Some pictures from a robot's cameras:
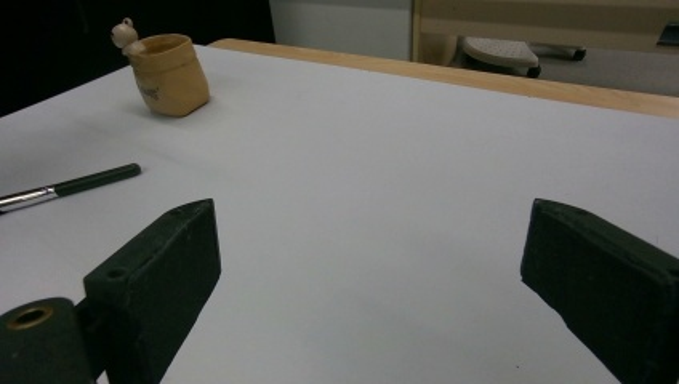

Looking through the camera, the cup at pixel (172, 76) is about 0.394 m away.
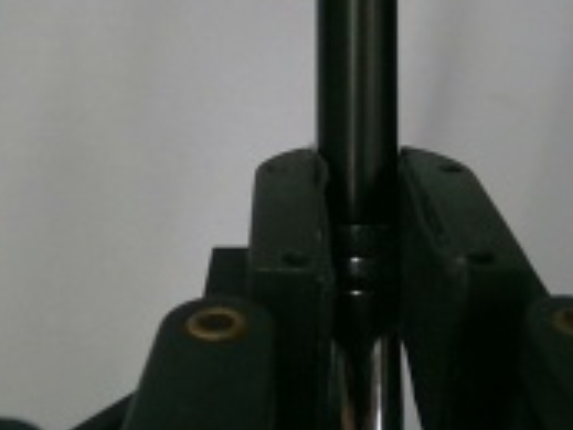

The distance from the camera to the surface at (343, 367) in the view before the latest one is 0.185 m.
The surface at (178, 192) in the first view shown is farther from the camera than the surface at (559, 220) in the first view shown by 0.227 m.
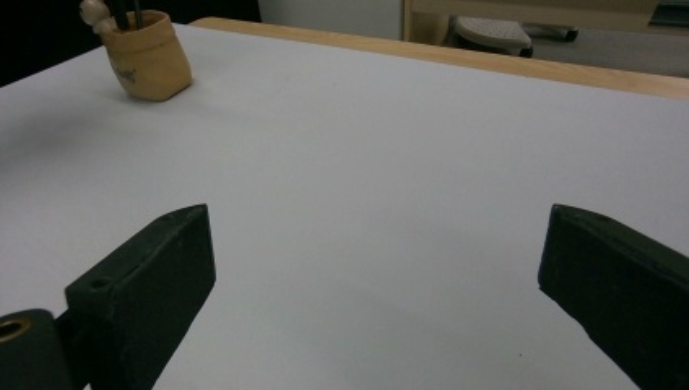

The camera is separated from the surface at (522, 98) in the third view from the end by 0.381 m.
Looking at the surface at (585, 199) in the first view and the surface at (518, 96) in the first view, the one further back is the surface at (518, 96) in the first view.
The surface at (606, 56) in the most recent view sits 1.671 m from the camera.
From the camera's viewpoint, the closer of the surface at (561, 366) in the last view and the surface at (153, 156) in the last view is the surface at (561, 366) in the last view.
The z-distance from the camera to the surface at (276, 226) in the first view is 0.269 m.
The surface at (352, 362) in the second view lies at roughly 0.091 m from the camera.
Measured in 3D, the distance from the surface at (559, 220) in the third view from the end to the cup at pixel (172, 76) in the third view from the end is 0.417 m.
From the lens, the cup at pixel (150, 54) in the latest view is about 0.369 m away.
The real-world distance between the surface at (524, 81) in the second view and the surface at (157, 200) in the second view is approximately 0.113 m.
